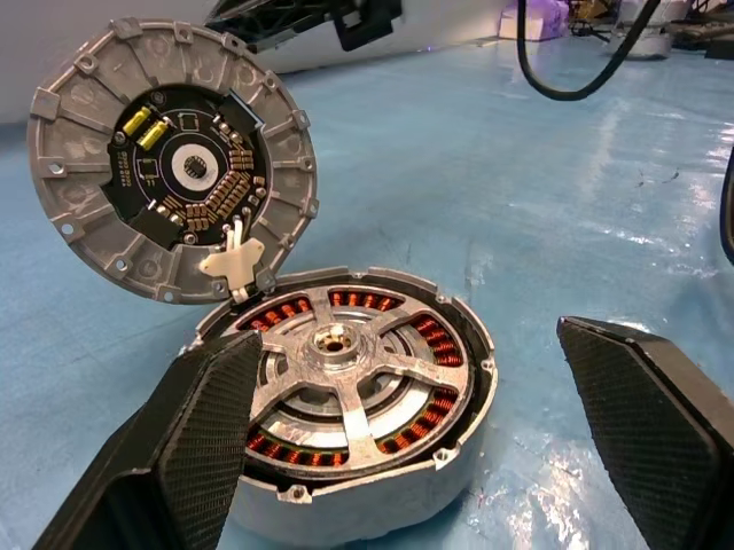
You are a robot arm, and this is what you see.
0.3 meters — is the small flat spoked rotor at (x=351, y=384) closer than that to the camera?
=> Yes.
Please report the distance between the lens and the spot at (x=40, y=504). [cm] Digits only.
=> 13.0
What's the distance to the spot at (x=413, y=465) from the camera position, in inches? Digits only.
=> 4.1
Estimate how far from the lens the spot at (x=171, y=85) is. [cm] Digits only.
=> 14.2
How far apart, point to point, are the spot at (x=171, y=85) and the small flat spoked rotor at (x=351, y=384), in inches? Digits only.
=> 4.3
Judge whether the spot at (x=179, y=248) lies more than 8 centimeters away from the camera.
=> Yes.
